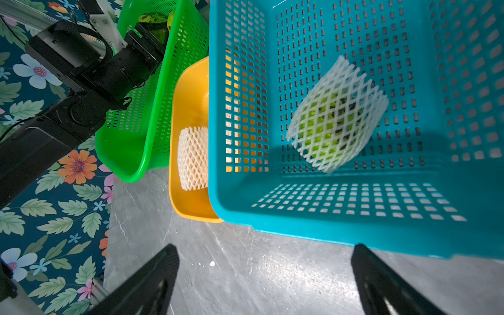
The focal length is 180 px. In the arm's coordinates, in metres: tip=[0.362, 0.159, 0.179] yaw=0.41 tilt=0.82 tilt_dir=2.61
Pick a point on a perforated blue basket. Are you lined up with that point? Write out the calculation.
Perforated blue basket: pixel (413, 198)
Spot straight below the gripper: (300, 230)
Gap right in the image ≈ 0.081 m
Gap up in the image ≈ 0.025 m
Image right, in the arm's axes = (cos(yaw), sin(yaw)) = (cos(0.41), sin(0.41)) = (0.917, 0.399)
Image up, in the arm's axes = (-sin(yaw), cos(yaw)) = (-0.399, 0.917)
Move = gap right × image right + gap up × image up = 0.081 × (0.917, 0.399) + 0.025 × (-0.399, 0.917) = (0.064, 0.055) m
Goal = tip + move = (0.362, 0.159) + (0.064, 0.055) = (0.426, 0.214) m
Distance to move = √(0.064² + 0.055²) = 0.084 m
Lined up (within 0.02 m)? 0.084 ≥ 0.02, so no
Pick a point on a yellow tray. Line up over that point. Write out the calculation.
Yellow tray: pixel (189, 109)
Spot straight below the gripper: (300, 230)
Gap right in the image ≈ -0.243 m
Gap up in the image ≈ 0.172 m
Image right, in the arm's axes = (cos(yaw), sin(yaw)) = (cos(0.41), sin(0.41)) = (0.917, 0.399)
Image up, in the arm's axes = (-sin(yaw), cos(yaw)) = (-0.399, 0.917)
Move = gap right × image right + gap up × image up = -0.243 × (0.917, 0.399) + 0.172 × (-0.399, 0.917) = (-0.291, 0.061) m
Goal = tip + move = (0.362, 0.159) + (-0.291, 0.061) = (0.071, 0.220) m
Distance to move = √((-0.291)² + 0.061²) = 0.297 m
Lined up already (within 0.02 m)? 0.297 ≥ 0.02, so no
